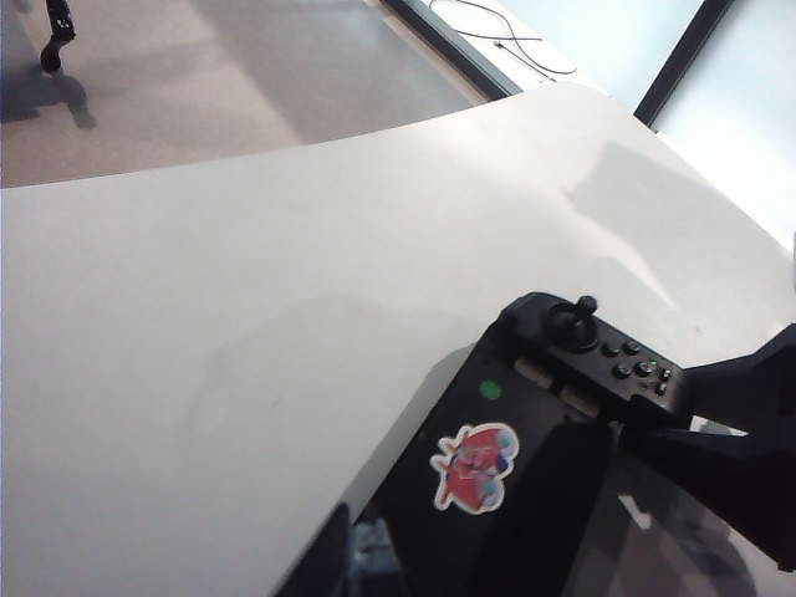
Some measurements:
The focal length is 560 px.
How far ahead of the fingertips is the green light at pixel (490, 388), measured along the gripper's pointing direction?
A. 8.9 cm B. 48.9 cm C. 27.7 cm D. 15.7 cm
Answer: D.
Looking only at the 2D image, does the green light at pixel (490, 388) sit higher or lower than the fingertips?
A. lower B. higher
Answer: B.
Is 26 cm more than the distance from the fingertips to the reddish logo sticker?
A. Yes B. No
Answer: A.
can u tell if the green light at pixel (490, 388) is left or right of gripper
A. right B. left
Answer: A.
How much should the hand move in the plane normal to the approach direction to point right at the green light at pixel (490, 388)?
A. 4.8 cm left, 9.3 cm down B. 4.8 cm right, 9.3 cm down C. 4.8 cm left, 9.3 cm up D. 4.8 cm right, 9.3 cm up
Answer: B.
